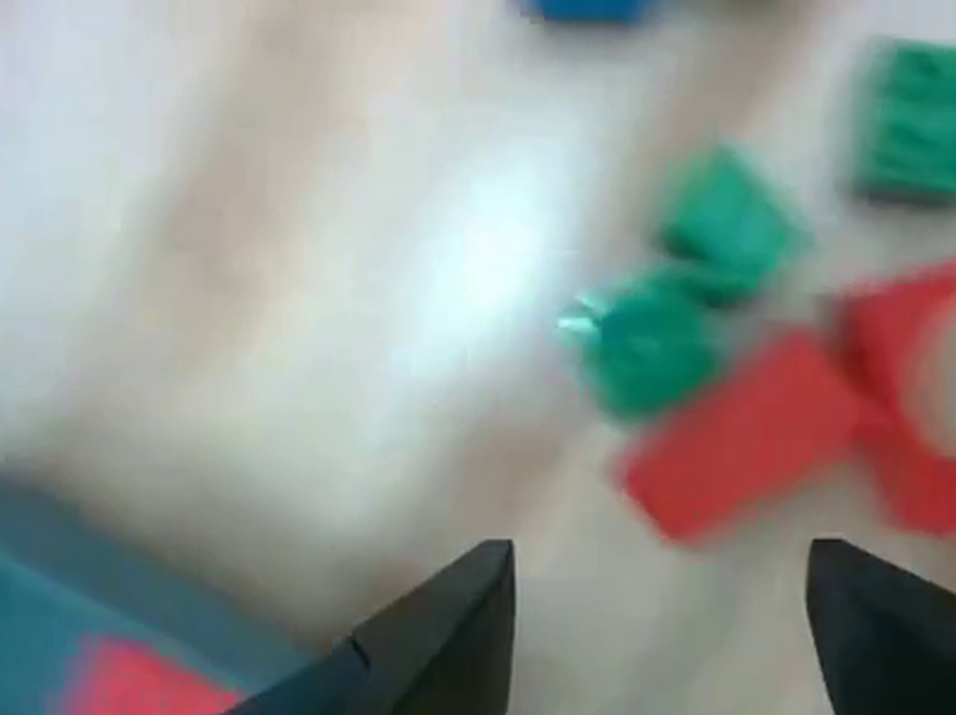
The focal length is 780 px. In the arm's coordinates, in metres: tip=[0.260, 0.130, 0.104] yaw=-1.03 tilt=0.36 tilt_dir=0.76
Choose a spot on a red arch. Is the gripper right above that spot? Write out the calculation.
Red arch: pixel (889, 386)
Where the gripper would land: (659, 514)
Error right in the picture ~ 0.054 m
Error up in the picture ~ 0.032 m
Picture right, in the arm's axes = (cos(yaw), sin(yaw)) = (cos(-1.03), sin(-1.03)) = (0.515, -0.857)
Picture up, in the arm's axes = (-sin(yaw), cos(yaw)) = (0.857, 0.515)
Move = error right * picture right + error up * picture up = 0.054 * (0.515, -0.857) + 0.032 * (0.857, 0.515) = (0.055, -0.030) m
Goal = tip + move = (0.260, 0.130) + (0.055, -0.030) = (0.315, 0.100) m
Length of the move = sqrt(0.055**2 + (-0.030)**2) = 0.063 m
Lined up (within 0.02 m)? 0.063 >= 0.02, so no
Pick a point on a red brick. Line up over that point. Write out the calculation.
Red brick: pixel (740, 446)
Where the gripper would land: (659, 514)
Error right in the picture ~ 0.020 m
Error up in the picture ~ 0.018 m
Picture right, in the arm's axes = (cos(yaw), sin(yaw)) = (cos(-1.03), sin(-1.03)) = (0.515, -0.857)
Picture up, in the arm's axes = (-sin(yaw), cos(yaw)) = (0.857, 0.515)
Move = error right * picture right + error up * picture up = 0.020 * (0.515, -0.857) + 0.018 * (0.857, 0.515) = (0.026, -0.008) m
Goal = tip + move = (0.260, 0.130) + (0.026, -0.008) = (0.286, 0.122) m
Length of the move = sqrt(0.026**2 + (-0.008)**2) = 0.027 m
Lined up before the move (within 0.02 m)? 0.027 >= 0.02, so no
